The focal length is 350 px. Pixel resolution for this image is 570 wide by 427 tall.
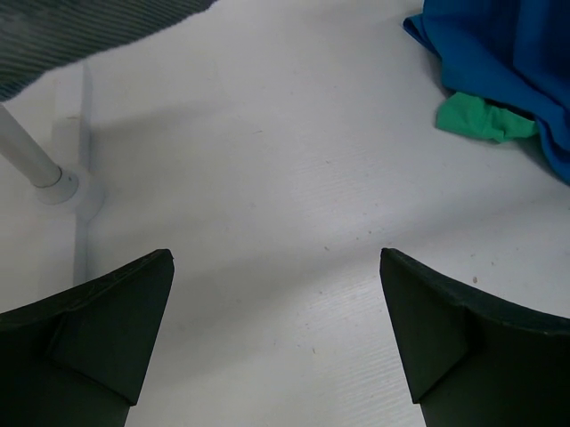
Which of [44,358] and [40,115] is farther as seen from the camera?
[40,115]

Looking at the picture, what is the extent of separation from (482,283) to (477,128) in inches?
6.52

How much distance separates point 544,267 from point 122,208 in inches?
15.45

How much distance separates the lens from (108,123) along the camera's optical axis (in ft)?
1.238

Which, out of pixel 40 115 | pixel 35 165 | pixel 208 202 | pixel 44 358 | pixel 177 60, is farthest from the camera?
pixel 177 60

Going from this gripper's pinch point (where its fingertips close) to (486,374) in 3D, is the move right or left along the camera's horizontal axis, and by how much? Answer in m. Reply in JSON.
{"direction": "right", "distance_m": 0.046}

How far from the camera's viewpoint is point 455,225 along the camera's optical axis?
32.6 cm

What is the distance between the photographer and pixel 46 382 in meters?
0.074

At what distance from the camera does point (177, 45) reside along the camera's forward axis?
43.3 centimetres

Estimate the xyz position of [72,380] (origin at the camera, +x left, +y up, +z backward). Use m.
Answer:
(0.051, -0.039, -0.082)

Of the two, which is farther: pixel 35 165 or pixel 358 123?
pixel 358 123

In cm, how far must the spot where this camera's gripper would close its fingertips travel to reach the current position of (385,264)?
4.6

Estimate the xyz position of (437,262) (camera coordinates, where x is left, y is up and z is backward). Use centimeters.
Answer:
(-13.4, -4.0, -31.0)

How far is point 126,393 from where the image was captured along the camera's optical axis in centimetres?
10.9

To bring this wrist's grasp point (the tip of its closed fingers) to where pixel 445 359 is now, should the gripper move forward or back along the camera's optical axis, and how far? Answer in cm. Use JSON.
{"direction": "back", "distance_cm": 6.1}

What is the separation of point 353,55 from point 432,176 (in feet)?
0.616

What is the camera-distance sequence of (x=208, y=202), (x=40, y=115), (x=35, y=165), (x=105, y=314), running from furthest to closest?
(x=40, y=115)
(x=208, y=202)
(x=35, y=165)
(x=105, y=314)

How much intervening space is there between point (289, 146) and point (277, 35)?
177 mm

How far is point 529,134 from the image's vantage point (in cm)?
35.3

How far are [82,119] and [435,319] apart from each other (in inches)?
15.43

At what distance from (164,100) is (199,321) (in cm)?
25.1

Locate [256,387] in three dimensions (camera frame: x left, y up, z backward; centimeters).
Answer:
(2.4, -13.0, -26.6)

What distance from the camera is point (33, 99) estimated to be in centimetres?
39.0

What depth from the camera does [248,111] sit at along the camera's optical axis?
1.265 ft

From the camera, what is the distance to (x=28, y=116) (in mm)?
379

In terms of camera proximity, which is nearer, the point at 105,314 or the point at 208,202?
the point at 105,314

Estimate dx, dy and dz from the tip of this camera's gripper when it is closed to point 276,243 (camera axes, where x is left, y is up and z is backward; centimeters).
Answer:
(0.4, -0.6, -16.8)
